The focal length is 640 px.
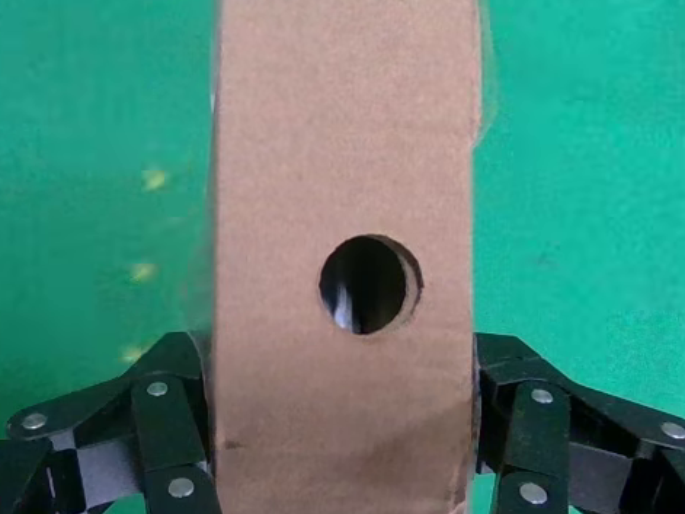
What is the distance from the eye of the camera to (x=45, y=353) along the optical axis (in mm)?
393

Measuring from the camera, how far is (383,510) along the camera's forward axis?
113 millimetres

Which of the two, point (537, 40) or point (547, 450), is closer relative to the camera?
point (547, 450)

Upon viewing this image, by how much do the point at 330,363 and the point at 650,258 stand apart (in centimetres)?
44.3

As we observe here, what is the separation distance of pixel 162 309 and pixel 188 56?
0.18 m

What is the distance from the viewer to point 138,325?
16.10 inches

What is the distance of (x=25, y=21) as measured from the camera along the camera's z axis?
423 millimetres

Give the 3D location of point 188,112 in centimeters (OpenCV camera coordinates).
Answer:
(-10.7, -9.9, 43.8)

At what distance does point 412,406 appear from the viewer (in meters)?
0.12

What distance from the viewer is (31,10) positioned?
425 millimetres

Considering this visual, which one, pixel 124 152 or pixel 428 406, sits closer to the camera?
pixel 428 406

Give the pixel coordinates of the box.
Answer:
[345, 271]

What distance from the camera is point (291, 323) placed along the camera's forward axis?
113mm

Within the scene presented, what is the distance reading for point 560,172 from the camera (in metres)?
0.49

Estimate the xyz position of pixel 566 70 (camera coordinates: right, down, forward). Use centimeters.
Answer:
(16.7, -14.0, 49.9)

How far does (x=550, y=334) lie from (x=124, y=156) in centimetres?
32.6

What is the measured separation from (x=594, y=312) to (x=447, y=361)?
396mm
